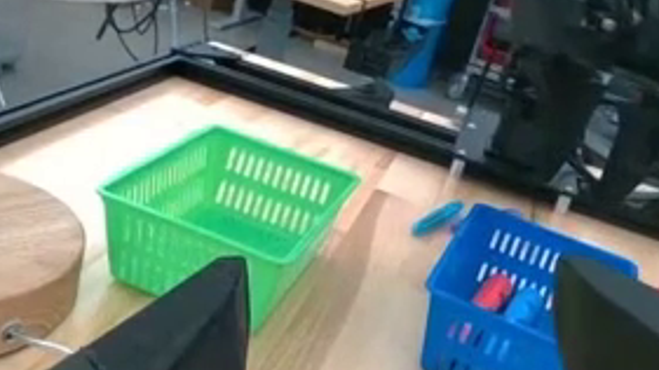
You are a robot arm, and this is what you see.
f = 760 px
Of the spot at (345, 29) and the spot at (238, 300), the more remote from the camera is the spot at (345, 29).
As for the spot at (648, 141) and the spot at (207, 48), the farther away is the spot at (207, 48).
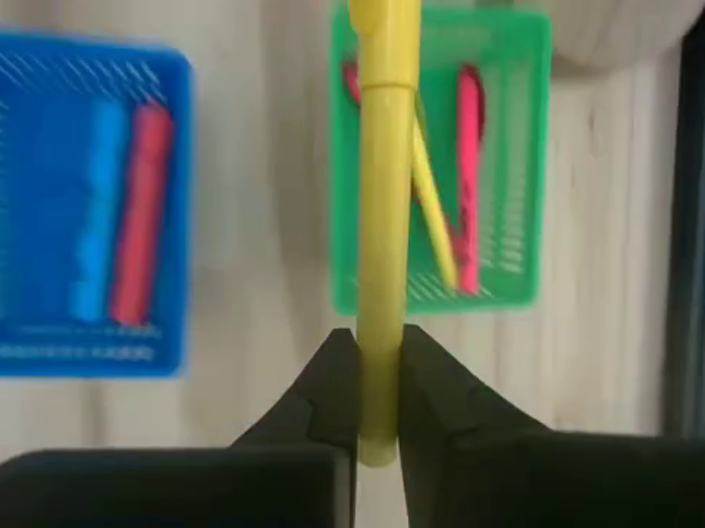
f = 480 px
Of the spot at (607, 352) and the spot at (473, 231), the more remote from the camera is the spot at (607, 352).
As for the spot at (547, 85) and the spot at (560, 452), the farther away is the spot at (547, 85).
